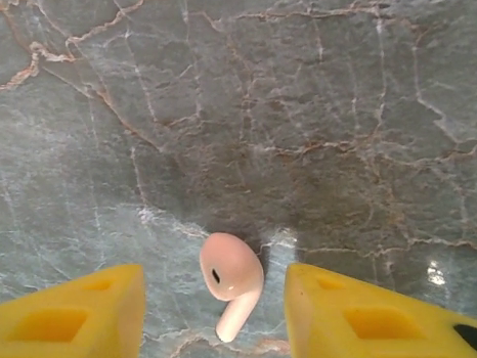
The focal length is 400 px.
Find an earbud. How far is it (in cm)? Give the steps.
Location: (232, 271)
Opposite edges: (210, 290), (263, 277)
Size in pixels = sqrt((263 - 210)^2 + (290 - 277)^2) = 55 px
True size: about 1.4 cm
Depth = focal length * true size / size in pixels = 400 * 1.4 / 55 = 10.2 cm
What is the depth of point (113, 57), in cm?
10.3
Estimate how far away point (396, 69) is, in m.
0.082
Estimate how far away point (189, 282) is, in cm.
11.4
